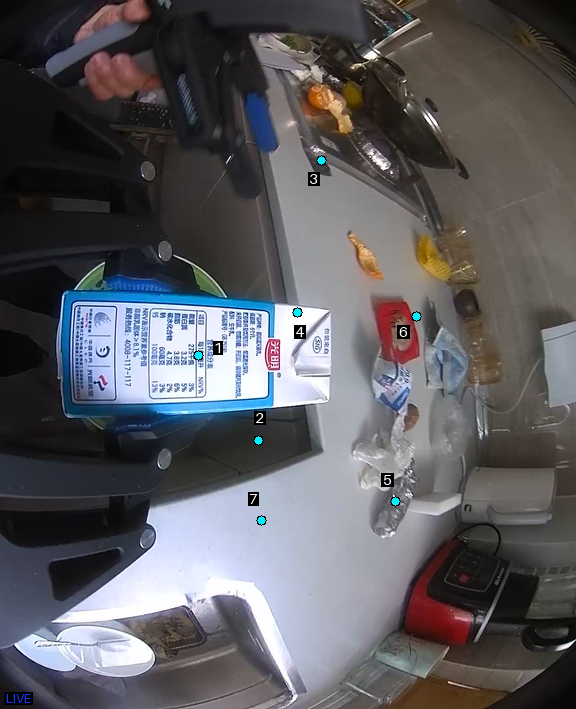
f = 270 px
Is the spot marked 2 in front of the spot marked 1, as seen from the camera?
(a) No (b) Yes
(a)
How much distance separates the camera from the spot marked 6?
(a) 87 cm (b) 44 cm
(b)
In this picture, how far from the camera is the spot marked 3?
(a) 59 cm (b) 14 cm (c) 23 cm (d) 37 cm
(d)
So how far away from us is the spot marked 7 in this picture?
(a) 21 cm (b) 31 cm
(a)
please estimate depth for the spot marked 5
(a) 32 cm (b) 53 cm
(a)
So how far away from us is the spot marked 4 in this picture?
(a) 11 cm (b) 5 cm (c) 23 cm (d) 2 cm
(a)
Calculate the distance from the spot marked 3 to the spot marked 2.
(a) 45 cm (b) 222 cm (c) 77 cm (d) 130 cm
(a)
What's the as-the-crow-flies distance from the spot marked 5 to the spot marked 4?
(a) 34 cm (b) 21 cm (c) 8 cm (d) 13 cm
(a)
